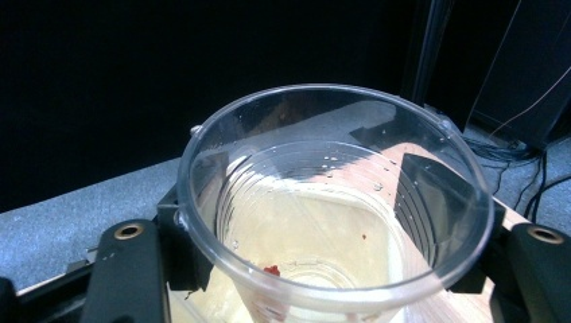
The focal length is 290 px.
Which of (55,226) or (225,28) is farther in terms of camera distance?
(55,226)

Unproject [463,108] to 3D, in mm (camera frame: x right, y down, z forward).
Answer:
(742, -219, 1206)

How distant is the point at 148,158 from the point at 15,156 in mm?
401

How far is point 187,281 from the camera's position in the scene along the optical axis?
3.04 inches

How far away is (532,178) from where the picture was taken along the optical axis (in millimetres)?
1216

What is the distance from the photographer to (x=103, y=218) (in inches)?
46.33

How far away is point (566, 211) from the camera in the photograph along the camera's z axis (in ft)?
3.524

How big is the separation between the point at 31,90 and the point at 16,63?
8.0 cm

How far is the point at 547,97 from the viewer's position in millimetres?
1043

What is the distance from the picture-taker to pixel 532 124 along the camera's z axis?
1153mm

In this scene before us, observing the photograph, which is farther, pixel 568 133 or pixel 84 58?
pixel 568 133

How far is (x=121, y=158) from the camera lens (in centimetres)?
111.1

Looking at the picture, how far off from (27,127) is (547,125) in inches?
73.80

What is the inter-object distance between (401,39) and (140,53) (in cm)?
101.0

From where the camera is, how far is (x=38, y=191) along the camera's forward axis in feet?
3.509

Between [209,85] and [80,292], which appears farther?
[209,85]

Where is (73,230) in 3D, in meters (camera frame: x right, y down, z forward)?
(-0.833, 0.275, 1.144)
